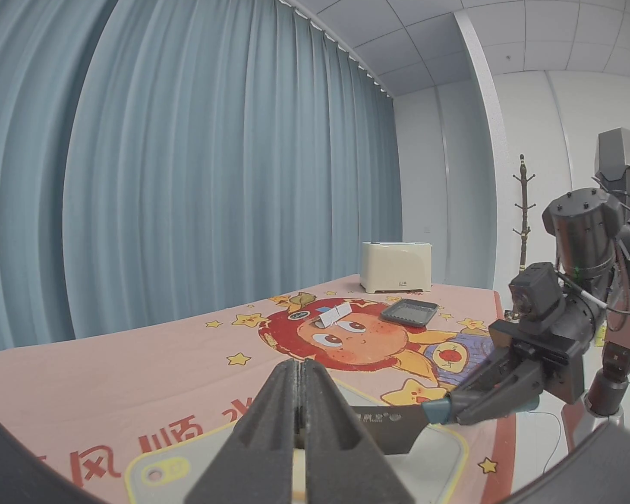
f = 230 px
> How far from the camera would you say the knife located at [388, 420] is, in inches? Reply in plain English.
From the lens, the knife located at [388, 420] is about 5.8 in away.
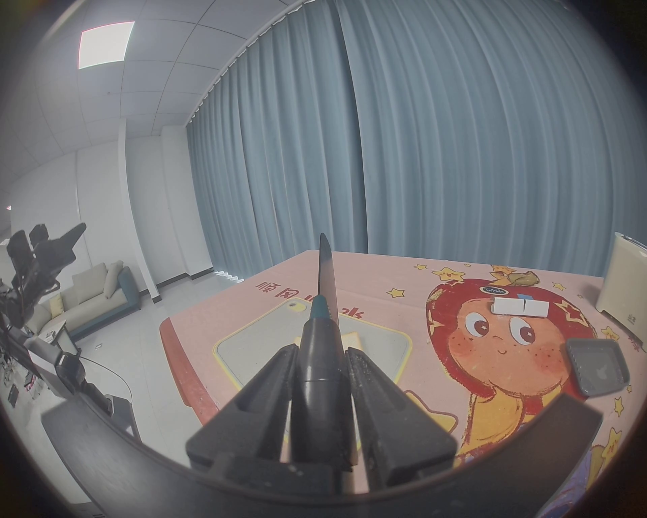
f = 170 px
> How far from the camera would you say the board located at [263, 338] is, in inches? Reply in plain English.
From the lens, the board located at [263, 338] is about 10.3 in away.
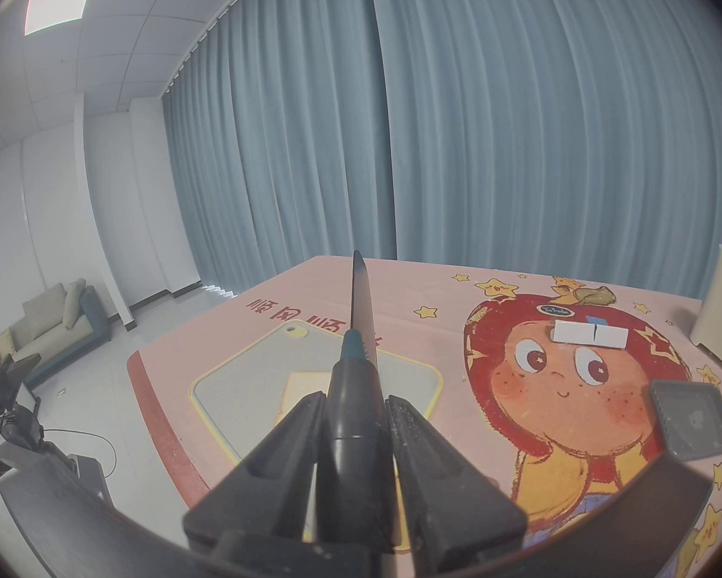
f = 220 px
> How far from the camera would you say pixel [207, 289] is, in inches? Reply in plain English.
From the lens, pixel [207, 289] is about 106.7 in away.
